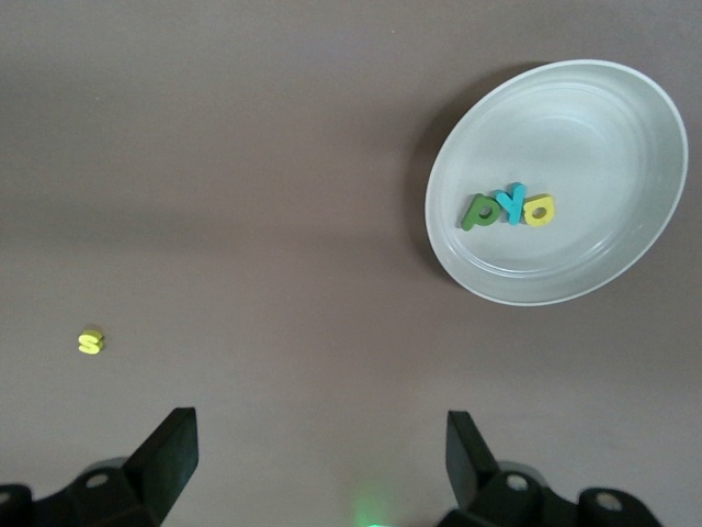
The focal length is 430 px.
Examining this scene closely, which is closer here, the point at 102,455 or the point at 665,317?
the point at 665,317

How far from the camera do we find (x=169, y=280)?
394 millimetres

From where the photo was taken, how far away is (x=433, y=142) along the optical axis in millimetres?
332

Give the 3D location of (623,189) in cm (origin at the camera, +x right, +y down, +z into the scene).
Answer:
(22.0, -6.2, 34.3)

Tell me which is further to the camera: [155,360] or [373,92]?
[155,360]

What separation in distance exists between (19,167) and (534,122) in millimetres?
411

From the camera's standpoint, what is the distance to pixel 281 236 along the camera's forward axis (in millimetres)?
372

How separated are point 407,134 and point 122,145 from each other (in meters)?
0.225

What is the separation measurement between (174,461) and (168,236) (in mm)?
278

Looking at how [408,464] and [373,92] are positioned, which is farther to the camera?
[408,464]

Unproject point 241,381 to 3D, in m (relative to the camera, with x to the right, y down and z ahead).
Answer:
(-0.120, 0.125, 0.456)

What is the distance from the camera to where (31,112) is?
321 mm

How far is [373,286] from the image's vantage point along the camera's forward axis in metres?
0.397

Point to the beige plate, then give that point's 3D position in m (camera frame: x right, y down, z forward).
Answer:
[597,115], at (0.182, -0.111, 0.314)

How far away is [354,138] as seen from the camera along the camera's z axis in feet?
1.085

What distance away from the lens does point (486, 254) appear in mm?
373

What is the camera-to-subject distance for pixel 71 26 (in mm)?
294

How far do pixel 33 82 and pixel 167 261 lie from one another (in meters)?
0.165
